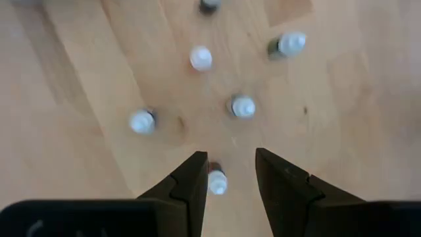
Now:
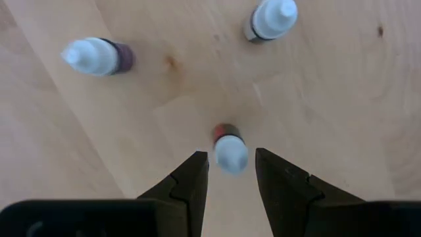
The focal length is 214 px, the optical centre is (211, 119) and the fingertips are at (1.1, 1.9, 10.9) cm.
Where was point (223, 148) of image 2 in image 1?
[213, 179]
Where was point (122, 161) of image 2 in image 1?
[140, 185]
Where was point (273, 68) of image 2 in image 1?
[245, 129]
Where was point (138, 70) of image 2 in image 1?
[159, 126]
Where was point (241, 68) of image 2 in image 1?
[224, 128]
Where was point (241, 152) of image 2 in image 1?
[224, 183]
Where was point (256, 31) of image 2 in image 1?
[234, 111]
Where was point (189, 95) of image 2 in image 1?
[191, 143]
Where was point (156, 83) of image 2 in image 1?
[170, 135]
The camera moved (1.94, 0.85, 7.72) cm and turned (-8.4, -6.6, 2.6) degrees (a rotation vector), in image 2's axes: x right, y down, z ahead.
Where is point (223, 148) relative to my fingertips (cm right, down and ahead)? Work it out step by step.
Match in image 1: (213, 179)
Lens distortion: small
Without the rotation = (213, 179) rotated by (8.4, 6.6, -2.6) degrees = (239, 146)
Disparity in x = 239 − 223 = 16 px
Pixels from centre = 239 − 211 = 28 px
Depth = (focal length × move right − pixels from centre × move ahead) ÷ disparity = (214 × 1.94 − 28 × 7.72) ÷ 16 = (415.16 − 216.16) ÷ 16 = 199 ÷ 16 = 12.4 cm
Right of the camera = (x − centre x) × depth ÷ focal length = (223 − 211) × 12.4 ÷ 214 = 0.7 cm
Down from the camera = (y − centre y) × depth ÷ focal length = (148 − 119) × 12.4 ÷ 214 = 1.7 cm
Offset = (right, down, depth) − fingertips = (0.7, 1.7, 12.4) − (1.1, 1.9, 10.9) = (-0.4, -0.2, 1.5) cm
Between the fingers? maybe
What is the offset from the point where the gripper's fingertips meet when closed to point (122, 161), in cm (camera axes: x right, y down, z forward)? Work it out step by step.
Match in image 1: (140, 185)
Lens distortion: small
Without the rotation = (140, 185) rotated by (8.4, 6.6, -2.6) degrees = (171, 153)
Disparity in x = 171 − 122 = 49 px
Pixels from centre = 171 − 211 = -40 px
Depth = (focal length × move right − pixels from centre × move ahead) ÷ disparity = (214 × 1.94 − (-40) × 7.72) ÷ 49 = (415.16 − (-308.8)) ÷ 49 = 723.96 ÷ 49 = 14.8 cm
Right of the camera = (x − centre x) × depth ÷ focal length = (122 − 211) × 14.8 ÷ 214 = -6.2 cm
Down from the camera = (y − centre y) × depth ÷ focal length = (161 − 119) × 14.8 ÷ 214 = 2.9 cm
Offset = (right, down, depth) − fingertips = (-6.2, 2.9, 14.8) − (1.1, 1.9, 10.9) = (-7.3, 1.0, 3.9) cm
Between the fingers? no
